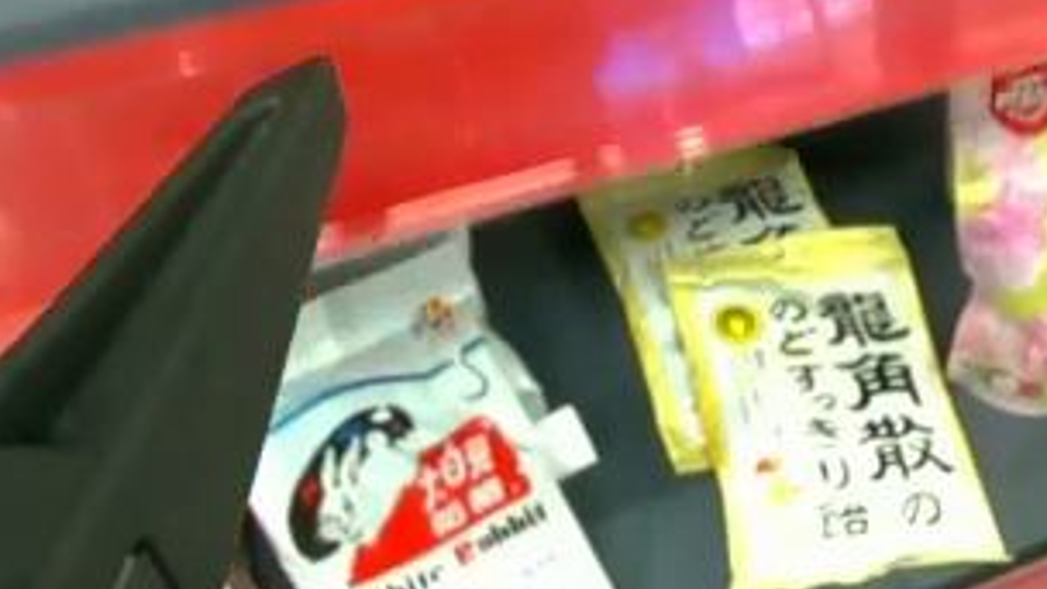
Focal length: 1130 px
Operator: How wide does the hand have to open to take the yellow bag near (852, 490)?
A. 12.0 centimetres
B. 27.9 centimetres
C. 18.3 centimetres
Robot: A. 12.0 centimetres
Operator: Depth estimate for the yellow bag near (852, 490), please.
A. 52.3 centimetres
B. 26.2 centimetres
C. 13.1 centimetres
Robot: A. 52.3 centimetres
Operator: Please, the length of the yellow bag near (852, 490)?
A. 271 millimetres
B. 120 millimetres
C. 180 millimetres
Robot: C. 180 millimetres
